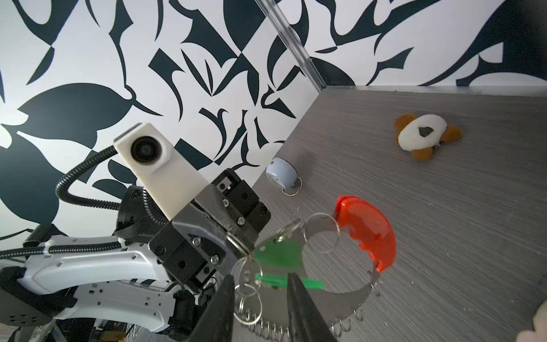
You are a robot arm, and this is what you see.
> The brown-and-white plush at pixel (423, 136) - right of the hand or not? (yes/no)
Yes
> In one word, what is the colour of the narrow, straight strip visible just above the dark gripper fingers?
Green
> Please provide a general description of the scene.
A robotic arm with a mounted camera extends over a flat surface, with dark gripper fingers visible at the lower edge. A soft toy and a pale, rounded object rest on the surface, and a curved item with a bright end lies near the gripper. Bold leaf-like shapes decorate the background.
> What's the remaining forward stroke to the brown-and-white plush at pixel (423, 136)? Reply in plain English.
The approach-axis offset between the TCP and the brown-and-white plush at pixel (423, 136) is 27.7 centimeters.
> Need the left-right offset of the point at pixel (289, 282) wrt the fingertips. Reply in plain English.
Taken left-right from the claw, the point at pixel (289, 282) is located 1.4 centimeters right.
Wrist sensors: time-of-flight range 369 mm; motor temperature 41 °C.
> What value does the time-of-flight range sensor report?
369 mm
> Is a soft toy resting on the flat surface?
Yes, it is.
